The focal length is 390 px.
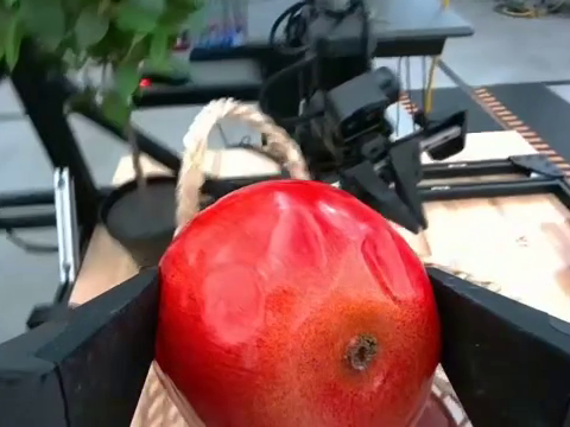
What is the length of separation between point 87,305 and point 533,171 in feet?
2.397

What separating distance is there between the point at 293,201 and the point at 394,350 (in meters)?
0.040

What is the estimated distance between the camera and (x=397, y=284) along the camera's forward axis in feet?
0.290

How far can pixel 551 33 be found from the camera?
3.560 m

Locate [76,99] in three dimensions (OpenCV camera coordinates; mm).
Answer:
(-249, -137, 440)

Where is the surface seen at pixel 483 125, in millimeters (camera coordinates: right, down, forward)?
(1218, -545, 2434)

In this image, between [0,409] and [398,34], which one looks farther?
[398,34]

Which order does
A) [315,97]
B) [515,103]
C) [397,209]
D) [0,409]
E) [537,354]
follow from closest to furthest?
1. [0,409]
2. [537,354]
3. [397,209]
4. [315,97]
5. [515,103]

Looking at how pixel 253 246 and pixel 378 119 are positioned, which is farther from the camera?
pixel 378 119

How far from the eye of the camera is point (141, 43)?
0.287 metres

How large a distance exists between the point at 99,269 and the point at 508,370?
0.540m

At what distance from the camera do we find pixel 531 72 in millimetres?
2980

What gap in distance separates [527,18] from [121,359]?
16.154 ft

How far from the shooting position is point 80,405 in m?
0.062

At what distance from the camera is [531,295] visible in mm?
487

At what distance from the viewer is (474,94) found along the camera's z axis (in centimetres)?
274.0

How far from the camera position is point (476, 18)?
3.946 meters
